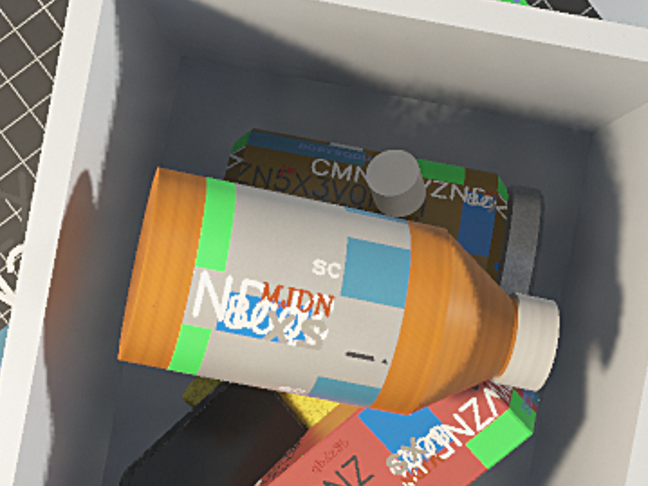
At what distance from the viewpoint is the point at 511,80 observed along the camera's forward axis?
1.941 ft

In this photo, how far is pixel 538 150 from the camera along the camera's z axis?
27.96 inches

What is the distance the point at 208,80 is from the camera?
0.712 m

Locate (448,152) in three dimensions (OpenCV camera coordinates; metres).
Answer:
(0.054, -0.039, 0.711)

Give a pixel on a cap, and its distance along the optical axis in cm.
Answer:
(396, 183), 62.1 cm

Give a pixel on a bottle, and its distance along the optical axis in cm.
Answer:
(322, 300), 49.3 cm

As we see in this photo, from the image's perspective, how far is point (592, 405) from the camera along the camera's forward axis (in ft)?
1.891

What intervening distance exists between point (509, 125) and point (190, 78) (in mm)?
139

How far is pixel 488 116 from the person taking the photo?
0.711 meters

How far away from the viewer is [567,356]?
659 millimetres

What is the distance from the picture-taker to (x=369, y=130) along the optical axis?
0.711m

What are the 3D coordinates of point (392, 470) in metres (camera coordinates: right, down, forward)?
(0.024, 0.078, 0.566)

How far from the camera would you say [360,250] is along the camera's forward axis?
1.641 ft
